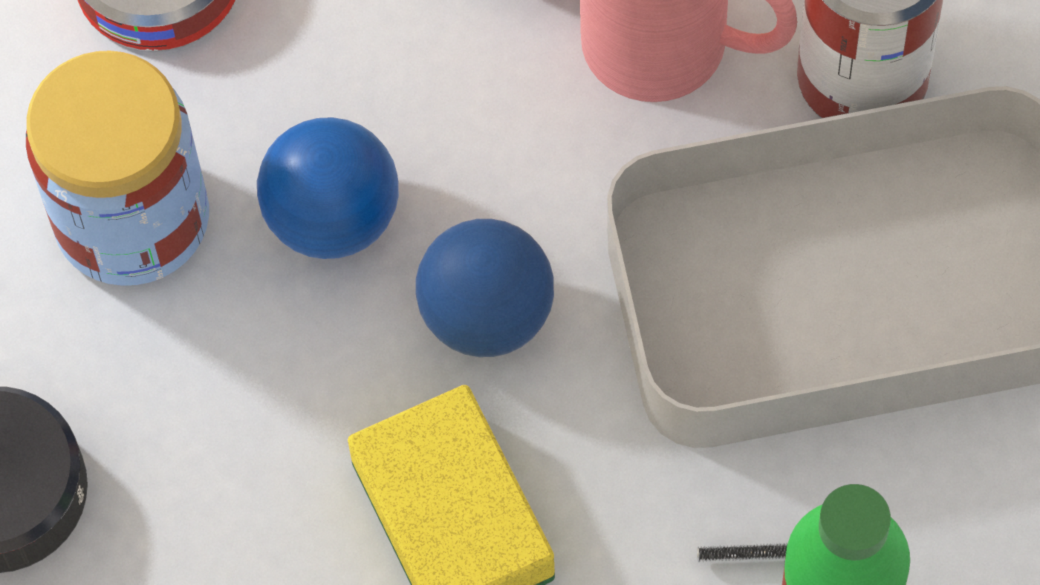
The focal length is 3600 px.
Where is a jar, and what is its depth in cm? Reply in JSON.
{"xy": [117, 168], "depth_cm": 166.8}
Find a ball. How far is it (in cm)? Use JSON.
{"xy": [327, 188], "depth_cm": 171.4}
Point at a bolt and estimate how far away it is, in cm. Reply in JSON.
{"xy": [741, 552], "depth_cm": 169.2}
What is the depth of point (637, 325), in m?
1.701
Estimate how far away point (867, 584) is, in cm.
155.2
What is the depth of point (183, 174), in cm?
169.8
